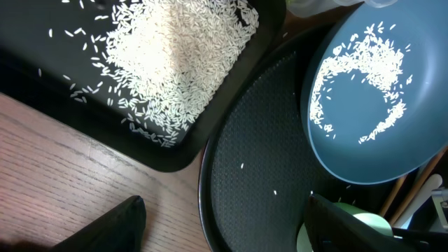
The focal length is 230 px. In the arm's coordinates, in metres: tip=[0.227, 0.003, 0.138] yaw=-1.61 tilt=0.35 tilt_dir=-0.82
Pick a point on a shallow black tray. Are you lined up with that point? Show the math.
Shallow black tray: pixel (42, 91)
Spot straight below the gripper: (188, 130)
Gap right in the picture ≈ -0.124 m
Gap up in the picture ≈ 0.041 m
Picture right, in the arm's axes = (cos(yaw), sin(yaw)) = (cos(-1.61), sin(-1.61)) = (-0.039, -0.999)
Picture up, in the arm's axes = (-sin(yaw), cos(yaw)) = (0.999, -0.039)
Move = gap right × picture right + gap up × picture up = -0.124 × (-0.039, -0.999) + 0.041 × (0.999, -0.039) = (0.046, 0.122) m
New position = tip + move = (0.227, 0.003) + (0.046, 0.122) = (0.273, 0.125) m
Distance to move = √(0.046² + 0.122²) = 0.130 m
Lined up (within 0.02 m)? 0.130 ≥ 0.02, so no
